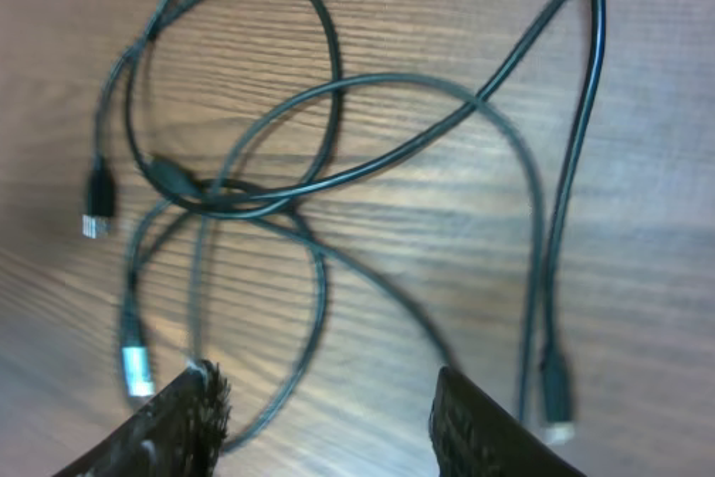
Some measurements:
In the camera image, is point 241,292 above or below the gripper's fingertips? Above.
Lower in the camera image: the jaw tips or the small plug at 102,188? The jaw tips.
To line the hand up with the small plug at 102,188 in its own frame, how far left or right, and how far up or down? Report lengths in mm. 141 mm left, then 27 mm down.
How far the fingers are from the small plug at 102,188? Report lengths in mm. 236 mm.
